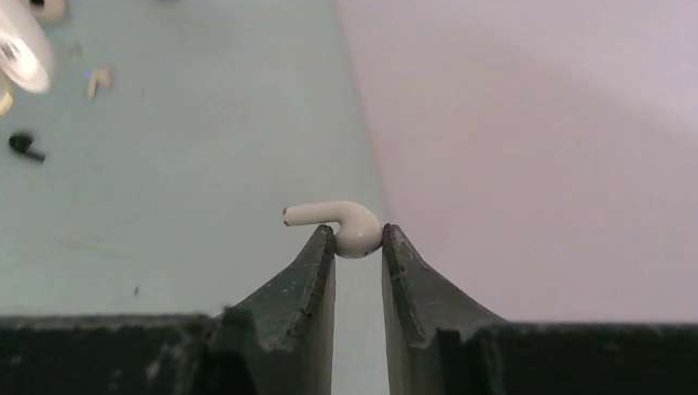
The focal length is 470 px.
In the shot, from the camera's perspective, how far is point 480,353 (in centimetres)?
3.4

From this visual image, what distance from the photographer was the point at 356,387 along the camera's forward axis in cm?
69.7

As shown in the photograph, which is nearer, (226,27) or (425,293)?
(425,293)

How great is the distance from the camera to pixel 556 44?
59.2 centimetres

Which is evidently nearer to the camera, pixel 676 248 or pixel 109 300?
pixel 109 300

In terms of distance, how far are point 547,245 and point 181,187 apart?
0.507m

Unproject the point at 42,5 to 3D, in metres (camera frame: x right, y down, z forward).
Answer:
(-0.276, -0.173, 0.413)

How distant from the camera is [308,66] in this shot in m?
0.691

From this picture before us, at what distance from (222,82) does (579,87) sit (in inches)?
17.98

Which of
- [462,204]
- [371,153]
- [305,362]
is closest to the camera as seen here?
[305,362]

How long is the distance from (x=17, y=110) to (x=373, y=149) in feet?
1.710

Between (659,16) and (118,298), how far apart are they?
0.661m

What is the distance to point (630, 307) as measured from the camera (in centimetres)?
63.2

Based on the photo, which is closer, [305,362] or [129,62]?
[305,362]

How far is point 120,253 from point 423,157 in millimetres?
469

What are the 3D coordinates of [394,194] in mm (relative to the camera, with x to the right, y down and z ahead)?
(79, -5, 803)

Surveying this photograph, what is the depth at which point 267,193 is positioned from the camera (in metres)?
0.604

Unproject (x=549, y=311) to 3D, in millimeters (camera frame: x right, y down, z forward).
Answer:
(304, 172, 701)

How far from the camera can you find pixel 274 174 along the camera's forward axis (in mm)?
616

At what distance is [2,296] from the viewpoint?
375 mm

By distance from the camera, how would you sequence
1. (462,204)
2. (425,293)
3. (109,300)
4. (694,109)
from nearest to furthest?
(425,293) → (109,300) → (694,109) → (462,204)

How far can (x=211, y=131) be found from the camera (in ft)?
1.790

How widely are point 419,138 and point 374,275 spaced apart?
0.233 metres
